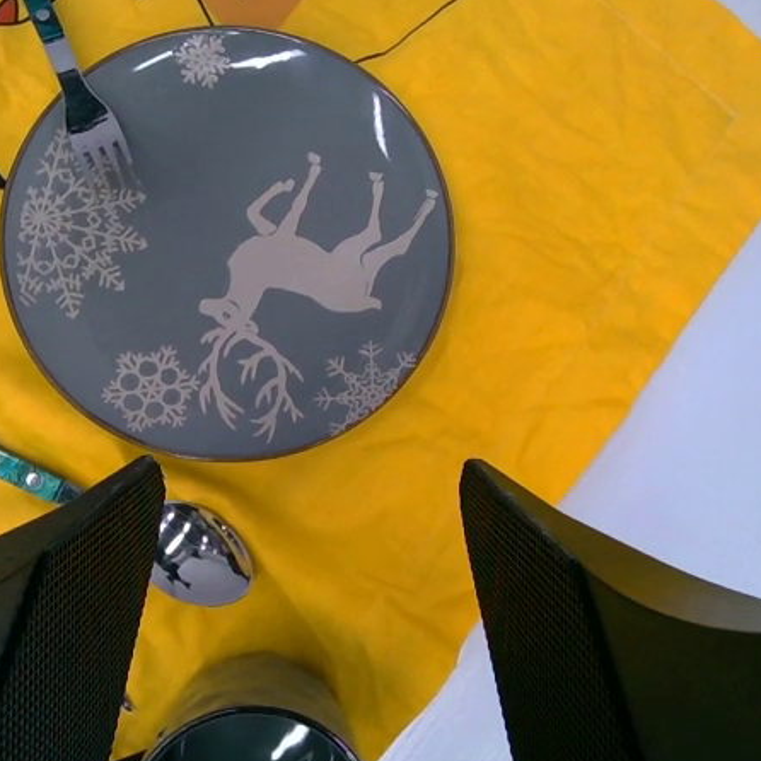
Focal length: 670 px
What's the minimum gripper opening that fits around the plate at (232, 304) in inches? Roughly is fine. -> I'd say 8 inches.
How much distance lies between the spoon at (202, 560) and the plate at (232, 304), point to point in inches? Roughly is fine. -> ~5 inches
